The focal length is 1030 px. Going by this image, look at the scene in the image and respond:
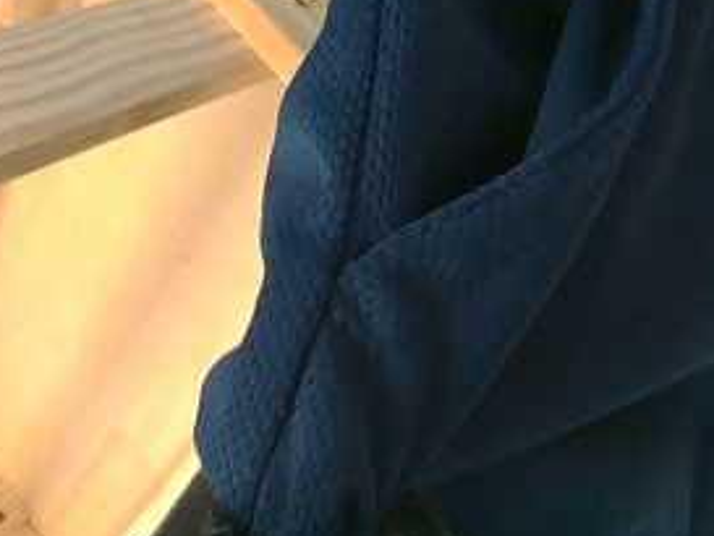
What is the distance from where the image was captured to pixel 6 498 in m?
0.793

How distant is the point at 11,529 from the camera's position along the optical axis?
79.0 cm

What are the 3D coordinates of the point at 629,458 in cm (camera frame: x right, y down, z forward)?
(5.3, 3.7, 20.0)

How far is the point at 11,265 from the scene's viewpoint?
671mm

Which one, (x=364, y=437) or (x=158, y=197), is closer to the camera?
(x=364, y=437)

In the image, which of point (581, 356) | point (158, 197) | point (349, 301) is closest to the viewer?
point (349, 301)

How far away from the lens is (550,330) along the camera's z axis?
15.0 cm

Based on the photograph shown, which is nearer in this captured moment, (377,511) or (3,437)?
(377,511)

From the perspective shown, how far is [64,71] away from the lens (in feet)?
1.161

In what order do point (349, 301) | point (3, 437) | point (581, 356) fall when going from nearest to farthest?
point (349, 301)
point (581, 356)
point (3, 437)

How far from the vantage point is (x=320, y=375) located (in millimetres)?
111

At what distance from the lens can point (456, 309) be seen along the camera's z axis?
0.120 metres

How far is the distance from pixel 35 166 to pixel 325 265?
250mm

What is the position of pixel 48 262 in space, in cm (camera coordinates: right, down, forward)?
(-19.5, -0.3, 64.2)

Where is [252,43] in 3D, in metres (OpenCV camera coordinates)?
(-0.041, -0.087, 0.409)

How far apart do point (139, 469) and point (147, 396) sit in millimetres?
70

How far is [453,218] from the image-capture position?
0.118m

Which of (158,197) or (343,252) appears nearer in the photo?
(343,252)

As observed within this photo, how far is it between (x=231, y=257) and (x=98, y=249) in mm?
111

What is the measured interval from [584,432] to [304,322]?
9.0 centimetres

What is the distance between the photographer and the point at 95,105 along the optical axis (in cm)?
35.3

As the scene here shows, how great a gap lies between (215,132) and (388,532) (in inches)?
16.37
